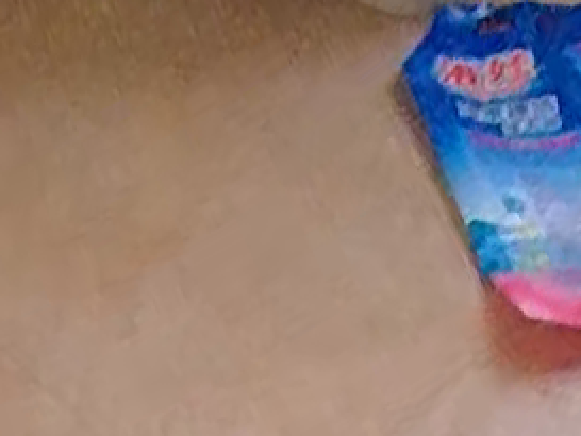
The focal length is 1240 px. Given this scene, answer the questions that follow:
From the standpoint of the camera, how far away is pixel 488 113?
102.1cm

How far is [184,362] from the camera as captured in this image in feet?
2.765

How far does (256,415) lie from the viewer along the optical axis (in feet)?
2.662

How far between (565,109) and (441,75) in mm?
108

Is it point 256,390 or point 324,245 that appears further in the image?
point 324,245

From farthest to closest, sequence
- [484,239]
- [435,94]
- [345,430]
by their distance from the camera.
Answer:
[435,94], [484,239], [345,430]

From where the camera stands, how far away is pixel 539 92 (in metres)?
1.055

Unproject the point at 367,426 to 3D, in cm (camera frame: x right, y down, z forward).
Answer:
(4.9, 13.3, 80.2)

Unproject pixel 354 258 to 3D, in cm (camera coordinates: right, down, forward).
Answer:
(4.7, 2.9, 91.2)

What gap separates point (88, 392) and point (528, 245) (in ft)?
1.068

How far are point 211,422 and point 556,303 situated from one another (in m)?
0.245

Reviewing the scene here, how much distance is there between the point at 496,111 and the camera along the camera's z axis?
3.362ft

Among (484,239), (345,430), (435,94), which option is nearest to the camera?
(345,430)

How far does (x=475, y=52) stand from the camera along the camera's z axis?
42.52 inches

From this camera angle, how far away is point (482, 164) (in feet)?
3.158

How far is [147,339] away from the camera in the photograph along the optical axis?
861 mm

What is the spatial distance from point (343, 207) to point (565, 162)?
181 mm

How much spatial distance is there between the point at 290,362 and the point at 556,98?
1.194 feet

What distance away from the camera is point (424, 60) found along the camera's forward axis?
1.071 m

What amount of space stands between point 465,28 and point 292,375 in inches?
15.99

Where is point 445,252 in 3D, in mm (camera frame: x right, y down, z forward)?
(113, 25, 903)
